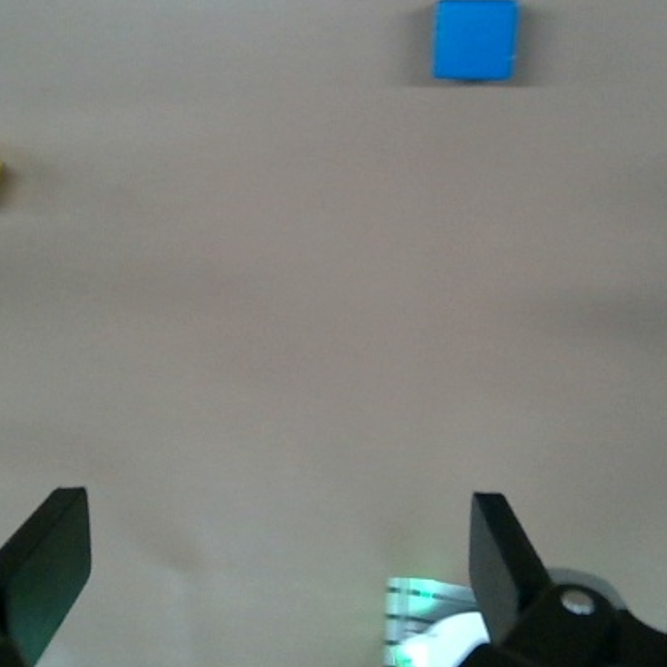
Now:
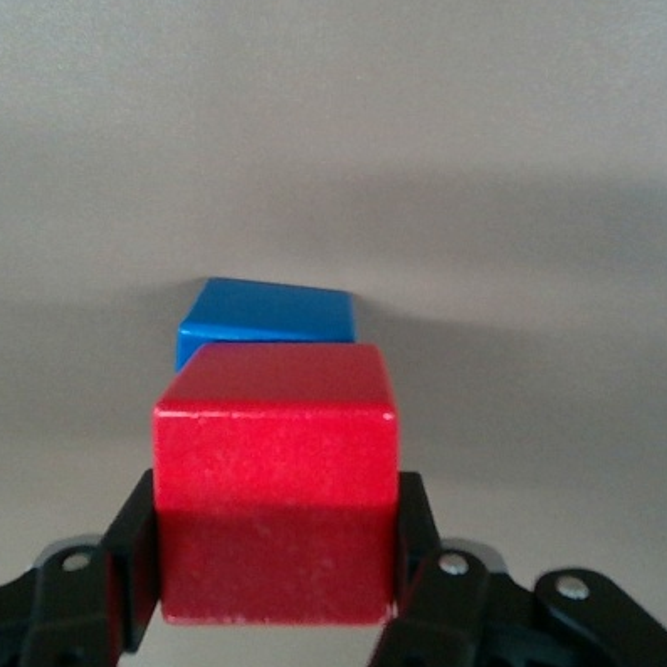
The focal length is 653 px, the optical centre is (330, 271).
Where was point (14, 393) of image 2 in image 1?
[352, 72]
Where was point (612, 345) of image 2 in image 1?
[659, 13]
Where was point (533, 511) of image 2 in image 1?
[620, 118]
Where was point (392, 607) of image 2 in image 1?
on the gripper
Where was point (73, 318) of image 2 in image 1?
[380, 29]
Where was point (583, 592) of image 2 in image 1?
on the gripper
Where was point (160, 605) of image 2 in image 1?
on the gripper
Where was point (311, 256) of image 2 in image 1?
out of view
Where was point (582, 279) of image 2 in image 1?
out of view
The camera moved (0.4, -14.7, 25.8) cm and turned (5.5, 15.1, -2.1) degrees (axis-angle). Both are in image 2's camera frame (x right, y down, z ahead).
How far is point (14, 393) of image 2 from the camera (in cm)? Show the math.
Same point in image 1: (352, 72)
Lens distortion: small
Corrected for the turn = (352, 72) rotated by (-5.5, -15.1, 2.1) degrees = (185, 133)
Disparity in y = 133 - 393 = -260 px
Pixels from centre = 133 - 271 = -138 px
Depth = (focal length × move down - pixels from centre × move ahead) / disparity = (653 × (-14.7) - (-138) × 25.8) / (-260) = (-9599.1 - (-3560.4)) / (-260) = -6038.7 / (-260) = 23.2 cm
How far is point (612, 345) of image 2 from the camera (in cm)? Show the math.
Same point in image 1: (659, 13)
Lens distortion: small
Corrected for the turn = (659, 13) rotated by (-5.5, -15.1, 2.1) degrees = (465, 110)
Disparity in y = 110 - 345 = -235 px
Pixels from centre = 110 - 271 = -161 px
Depth = (focal length × move down - pixels from centre × move ahead) / disparity = (653 × (-14.7) - (-161) × 25.8) / (-235) = (-9599.1 - (-4153.8)) / (-235) = -5445.3 / (-235) = 23.2 cm
